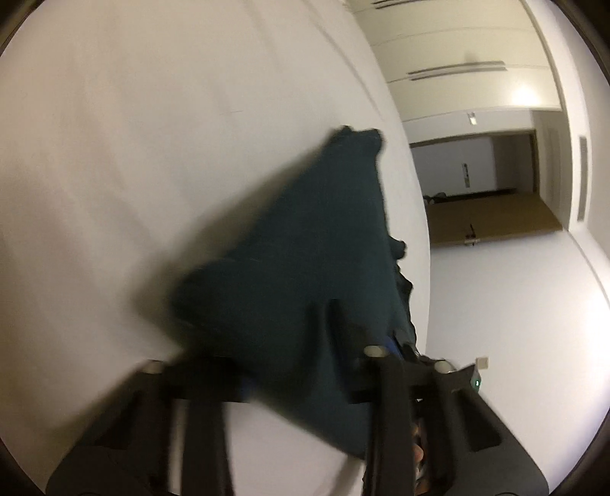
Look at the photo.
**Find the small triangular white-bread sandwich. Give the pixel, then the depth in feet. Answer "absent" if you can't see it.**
absent

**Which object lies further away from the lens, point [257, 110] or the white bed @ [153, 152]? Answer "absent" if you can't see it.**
point [257, 110]

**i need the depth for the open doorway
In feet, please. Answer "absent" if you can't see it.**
9.8ft

